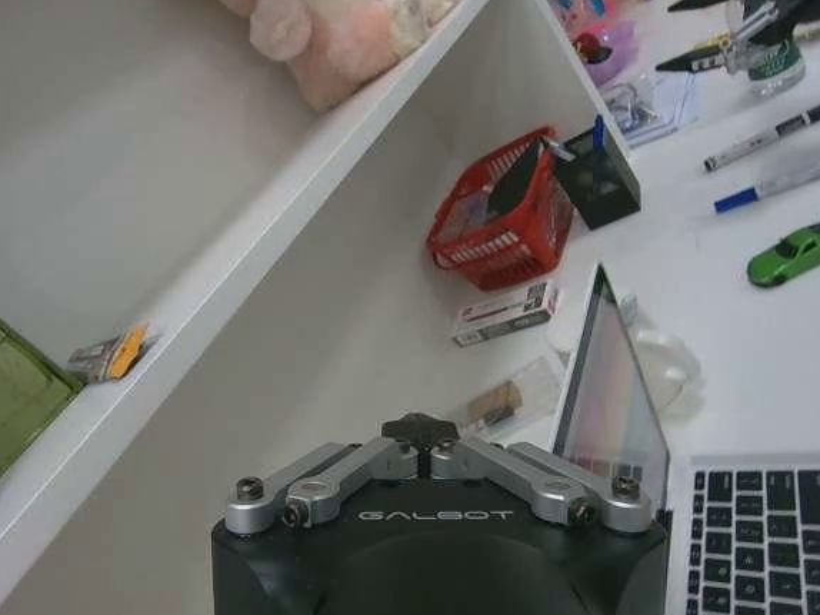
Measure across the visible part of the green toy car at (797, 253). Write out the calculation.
Physical size ≈ 3.5 cm
Endpoints: (788, 234), (805, 270)
Apparent size = sqrt((805 - 788)^2 + (270 - 234)^2) = 40 px
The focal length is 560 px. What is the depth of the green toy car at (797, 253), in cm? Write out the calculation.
Distance = focal length * physical size / apparent size = 560 * 3.5 / 40 = 49.0 cm
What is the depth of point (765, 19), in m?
0.517
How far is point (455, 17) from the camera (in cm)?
58.7
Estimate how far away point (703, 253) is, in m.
0.601
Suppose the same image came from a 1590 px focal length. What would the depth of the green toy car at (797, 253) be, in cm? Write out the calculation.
Distance = focal length * physical size / apparent size = 1590 * 3.5 / 40 = 139.1 cm
